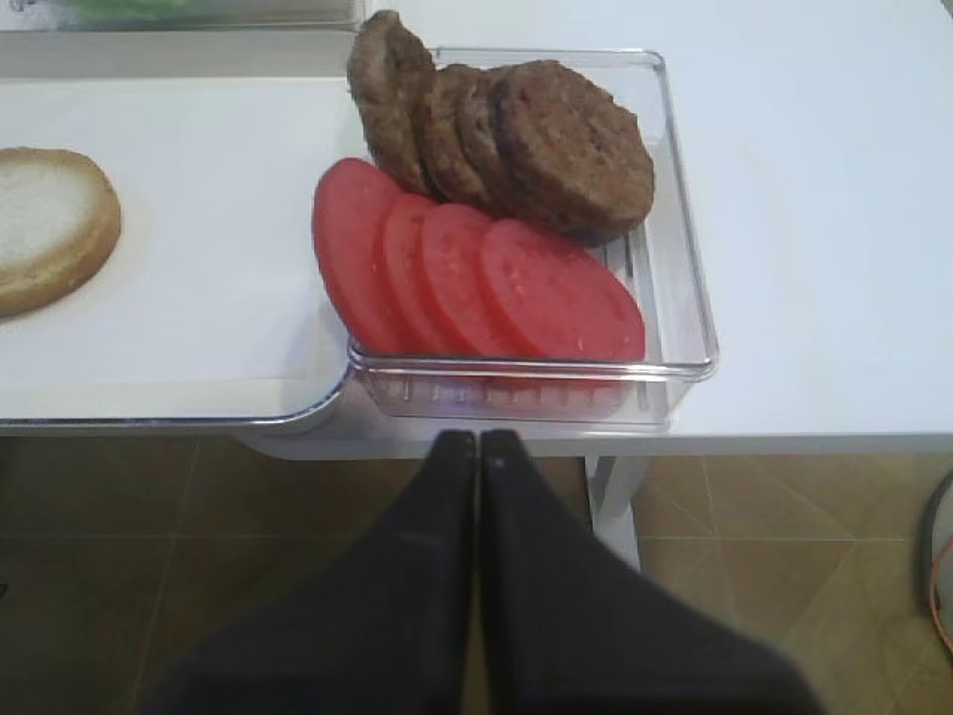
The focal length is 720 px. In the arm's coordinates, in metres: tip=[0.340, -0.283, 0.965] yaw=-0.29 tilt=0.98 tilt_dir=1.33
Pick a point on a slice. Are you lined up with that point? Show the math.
Slice: at (61, 215)
Spot straight below the gripper: (511, 662)
Offset right in the image ≈ -0.200 m
Offset up in the image ≈ 0.188 m
Image right, in the arm's axes = (cos(yaw), sin(yaw)) = (cos(-0.29), sin(-0.29)) = (0.958, -0.286)
Image up, in the arm's axes = (-sin(yaw), cos(yaw)) = (0.286, 0.958)
Move = offset right * image right + offset up * image up = -0.200 * (0.958, -0.286) + 0.188 * (0.286, 0.958) = (-0.138, 0.237) m
New position = tip + move = (0.340, -0.283) + (-0.138, 0.237) = (0.202, -0.046) m
Distance to move = sqrt((-0.138)^2 + 0.237^2) = 0.274 m
Lined up (within 0.02 m)? 0.274 >= 0.02, so no
